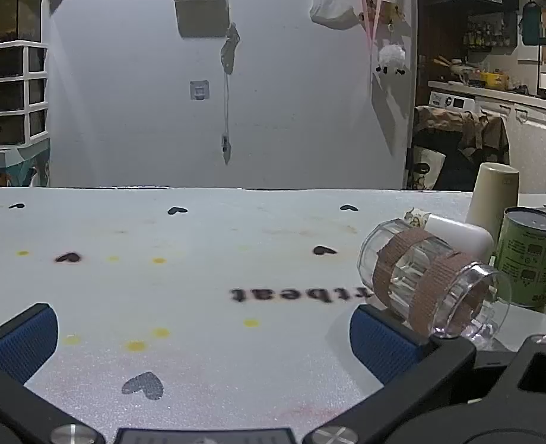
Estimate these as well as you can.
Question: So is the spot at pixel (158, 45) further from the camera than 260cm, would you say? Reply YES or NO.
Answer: NO

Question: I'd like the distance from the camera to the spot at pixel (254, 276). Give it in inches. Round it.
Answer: Depth: 18in.

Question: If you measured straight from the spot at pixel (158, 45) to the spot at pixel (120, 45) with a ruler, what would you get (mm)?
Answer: Approximately 114mm.

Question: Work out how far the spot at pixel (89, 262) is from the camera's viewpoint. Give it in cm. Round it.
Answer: The camera is 45cm from the spot at pixel (89, 262).

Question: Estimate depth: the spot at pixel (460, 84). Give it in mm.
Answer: Estimated at 2828mm.

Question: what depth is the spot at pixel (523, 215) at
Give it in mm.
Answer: Somewhere near 415mm.

